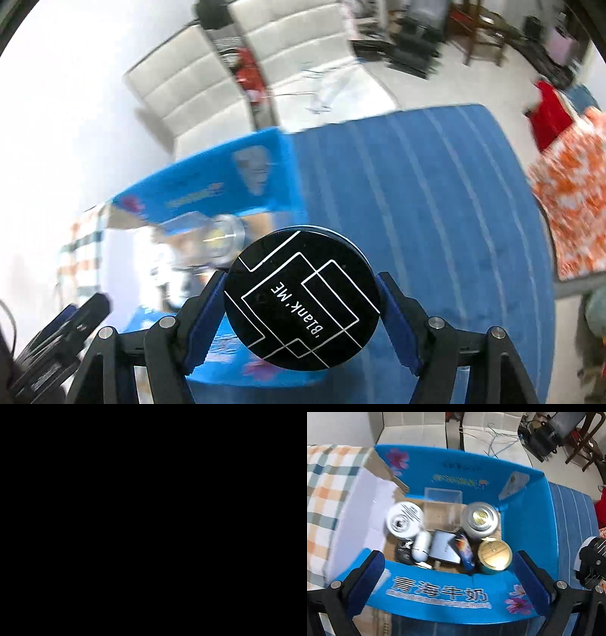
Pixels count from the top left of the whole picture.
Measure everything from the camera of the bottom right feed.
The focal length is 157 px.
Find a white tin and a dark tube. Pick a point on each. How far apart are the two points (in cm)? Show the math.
White tin: pixel (405, 520), depth ≈ 27.1 cm
Dark tube: pixel (464, 552), depth ≈ 25.9 cm
Difference across the image ≈ 11.7 cm
Depth difference = 27.1 - 25.9 = 1.2 cm
Total distance = √(difference across the image² + depth difference²) = √(11.7² + 1.2²) = 11.8 cm
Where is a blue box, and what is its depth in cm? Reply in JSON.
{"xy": [528, 526], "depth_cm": 26.4}
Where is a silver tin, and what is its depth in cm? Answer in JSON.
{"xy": [481, 520], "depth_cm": 26.6}
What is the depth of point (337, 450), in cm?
37.9
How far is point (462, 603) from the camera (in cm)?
19.2
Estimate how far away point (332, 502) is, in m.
0.313
